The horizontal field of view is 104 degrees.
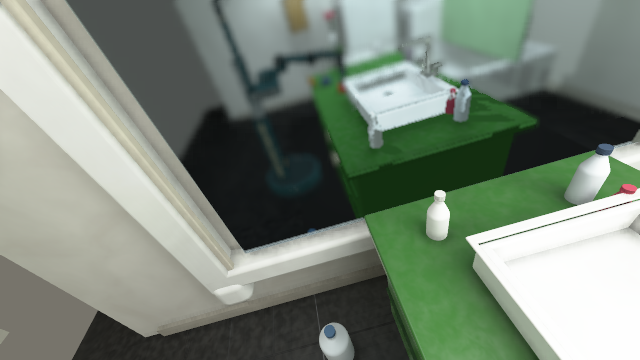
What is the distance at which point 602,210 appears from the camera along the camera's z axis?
0.719 metres

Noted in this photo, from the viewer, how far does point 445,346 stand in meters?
0.660

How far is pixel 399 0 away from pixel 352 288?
5.271 ft

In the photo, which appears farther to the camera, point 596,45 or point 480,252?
point 596,45

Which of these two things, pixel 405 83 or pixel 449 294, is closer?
pixel 449 294

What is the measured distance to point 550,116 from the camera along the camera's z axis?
109.3 centimetres

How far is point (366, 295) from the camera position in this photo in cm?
167.5

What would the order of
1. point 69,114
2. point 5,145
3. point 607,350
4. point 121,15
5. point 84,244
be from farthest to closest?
point 84,244
point 5,145
point 69,114
point 121,15
point 607,350

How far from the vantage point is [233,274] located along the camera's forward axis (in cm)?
130.0

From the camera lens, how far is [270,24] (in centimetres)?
73.3

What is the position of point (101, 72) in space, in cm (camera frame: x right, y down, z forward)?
(-69.6, -34.3, 80.9)

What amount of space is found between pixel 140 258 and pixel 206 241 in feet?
1.582

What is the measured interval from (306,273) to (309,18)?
4.639 feet

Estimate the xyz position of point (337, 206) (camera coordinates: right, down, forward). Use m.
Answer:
(0.084, 0.127, 1.214)

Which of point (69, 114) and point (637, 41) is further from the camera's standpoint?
point (637, 41)

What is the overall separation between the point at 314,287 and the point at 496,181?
48.97 inches

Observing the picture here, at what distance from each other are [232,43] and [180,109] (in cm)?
27.7

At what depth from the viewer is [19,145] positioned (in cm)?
90.2

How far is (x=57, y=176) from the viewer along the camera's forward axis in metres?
0.993

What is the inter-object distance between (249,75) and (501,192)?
102.1 cm

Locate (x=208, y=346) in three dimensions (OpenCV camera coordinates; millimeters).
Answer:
(-729, 1088, 1660)

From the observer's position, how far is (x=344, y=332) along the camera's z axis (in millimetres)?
1325

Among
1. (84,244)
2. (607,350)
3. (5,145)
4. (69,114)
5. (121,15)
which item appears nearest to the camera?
(607,350)
